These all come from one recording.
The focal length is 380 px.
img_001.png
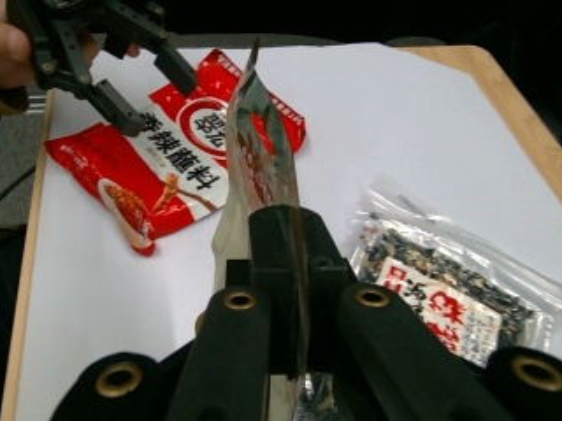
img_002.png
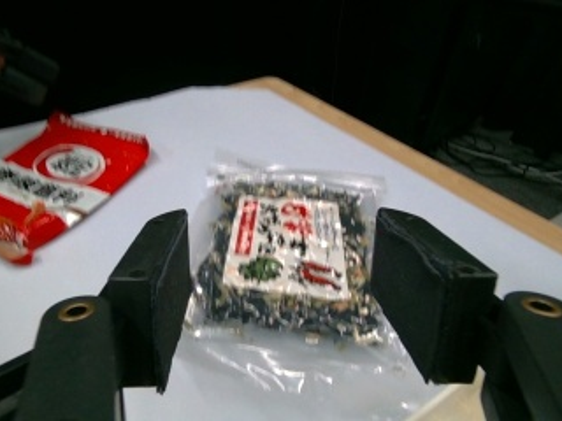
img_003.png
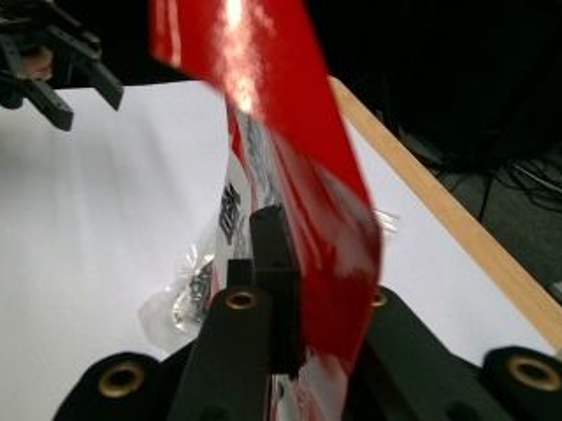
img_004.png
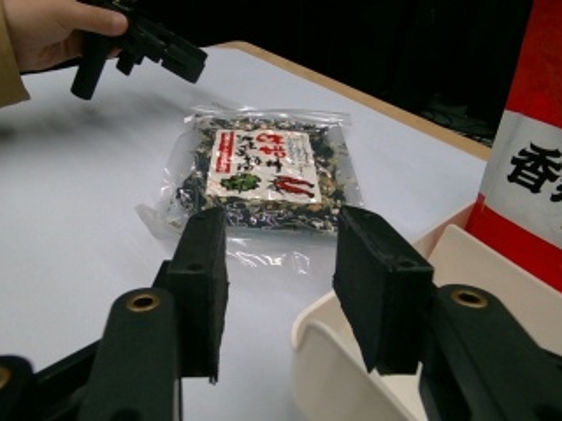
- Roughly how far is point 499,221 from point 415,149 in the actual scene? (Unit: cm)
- My estimate is 20.1 cm.
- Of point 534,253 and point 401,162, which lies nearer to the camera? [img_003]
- That's point 401,162.
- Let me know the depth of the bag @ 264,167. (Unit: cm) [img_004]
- It's 35.9 cm away.
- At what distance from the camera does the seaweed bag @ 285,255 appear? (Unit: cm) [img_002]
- Somewhere near 32.6 cm.
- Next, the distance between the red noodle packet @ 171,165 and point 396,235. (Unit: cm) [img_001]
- Around 21.4 cm.
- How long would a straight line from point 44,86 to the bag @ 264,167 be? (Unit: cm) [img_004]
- Straight line: 34.8 cm.
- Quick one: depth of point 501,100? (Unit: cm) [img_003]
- Roughly 145.1 cm from the viewpoint.
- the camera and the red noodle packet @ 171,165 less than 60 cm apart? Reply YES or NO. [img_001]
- YES
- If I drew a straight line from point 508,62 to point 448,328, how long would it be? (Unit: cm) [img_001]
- 137.9 cm
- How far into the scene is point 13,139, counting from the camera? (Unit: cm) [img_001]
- Point 13,139 sits about 110.6 cm away.
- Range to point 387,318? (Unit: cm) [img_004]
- 7.6 cm.
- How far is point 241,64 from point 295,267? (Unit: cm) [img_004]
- Roughly 42.4 cm in a straight line.
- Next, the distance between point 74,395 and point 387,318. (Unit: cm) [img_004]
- I'd say 5.7 cm.
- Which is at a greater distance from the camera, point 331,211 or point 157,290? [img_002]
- Point 331,211 is further.
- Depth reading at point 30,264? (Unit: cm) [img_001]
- Approximately 29.6 cm.
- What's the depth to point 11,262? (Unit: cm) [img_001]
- I'd say 38.8 cm.
